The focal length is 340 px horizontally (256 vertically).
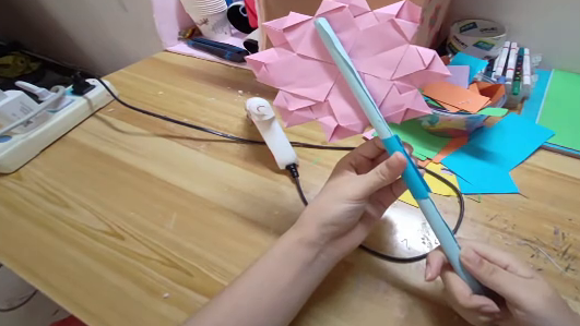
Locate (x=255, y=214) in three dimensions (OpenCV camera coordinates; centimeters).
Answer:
(-3.1, 6.4, 39.2)

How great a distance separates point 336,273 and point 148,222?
198 millimetres

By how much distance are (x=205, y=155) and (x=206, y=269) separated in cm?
15.9

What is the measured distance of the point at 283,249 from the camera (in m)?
0.27

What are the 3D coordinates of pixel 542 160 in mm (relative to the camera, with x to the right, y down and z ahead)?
(294, 2, 369)

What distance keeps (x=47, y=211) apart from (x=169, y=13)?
16.38 inches

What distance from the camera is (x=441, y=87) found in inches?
14.82

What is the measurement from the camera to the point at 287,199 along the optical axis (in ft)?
1.29

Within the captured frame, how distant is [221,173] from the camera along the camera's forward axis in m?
0.43

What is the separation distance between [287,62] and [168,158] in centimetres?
26.8

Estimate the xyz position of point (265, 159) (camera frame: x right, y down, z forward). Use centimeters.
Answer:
(-2.7, -0.8, 43.7)

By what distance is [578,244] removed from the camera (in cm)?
31.3

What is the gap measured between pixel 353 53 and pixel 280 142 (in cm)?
19.6

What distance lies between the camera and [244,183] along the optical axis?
41.6 centimetres

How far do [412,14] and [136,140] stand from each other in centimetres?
40.4

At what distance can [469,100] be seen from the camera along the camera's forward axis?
1.141 ft

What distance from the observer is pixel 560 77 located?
16.78 inches

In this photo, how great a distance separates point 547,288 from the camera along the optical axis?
9.33 inches
